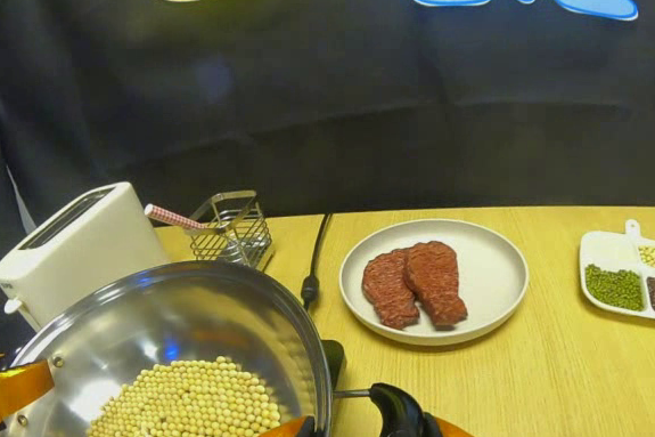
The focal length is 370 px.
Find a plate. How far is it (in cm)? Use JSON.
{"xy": [492, 262], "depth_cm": 42.9}
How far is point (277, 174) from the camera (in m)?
0.597
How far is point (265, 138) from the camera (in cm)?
55.7
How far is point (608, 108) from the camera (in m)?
0.429
